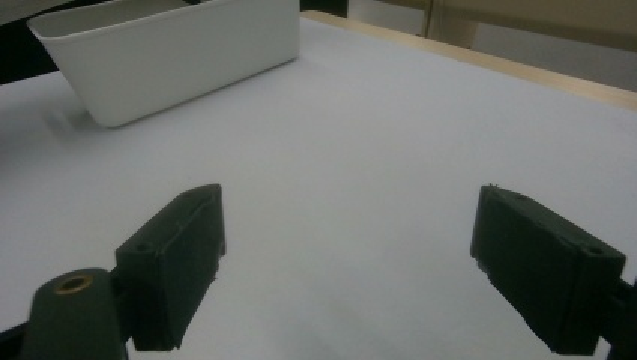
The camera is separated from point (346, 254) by 0.214 m.
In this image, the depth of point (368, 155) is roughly 0.288 m.
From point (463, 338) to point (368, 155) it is 0.161 m.
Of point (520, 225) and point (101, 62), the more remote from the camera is point (101, 62).
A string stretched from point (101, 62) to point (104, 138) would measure 0.075 m.
